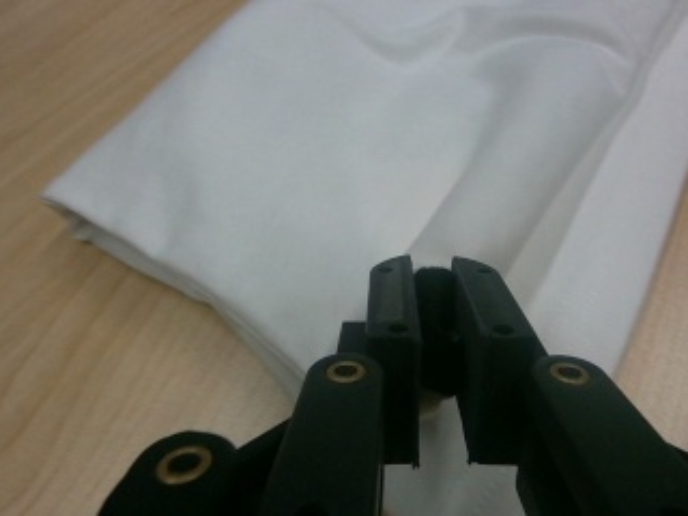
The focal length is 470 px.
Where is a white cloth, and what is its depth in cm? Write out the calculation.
Pixel: (366, 132)
Opposite edges: (46, 195), (676, 195)
Apparent size = 676 - 46 = 630 px
Real size ≈ 21.0 cm
Depth = focal length * real size / apparent size = 470 * 21.0 / 630 = 15.7 cm
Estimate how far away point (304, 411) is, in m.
0.061
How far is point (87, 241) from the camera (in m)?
0.165
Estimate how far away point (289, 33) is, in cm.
19.7
